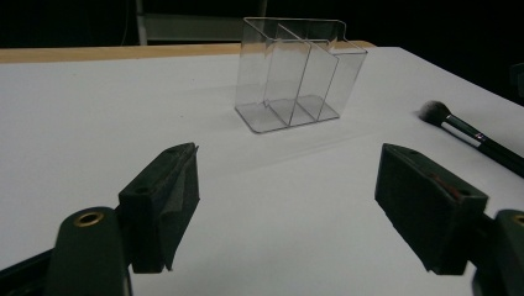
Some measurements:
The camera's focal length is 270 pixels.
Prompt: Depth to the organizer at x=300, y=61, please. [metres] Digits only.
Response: 0.251

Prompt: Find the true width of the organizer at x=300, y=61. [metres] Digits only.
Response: 0.133

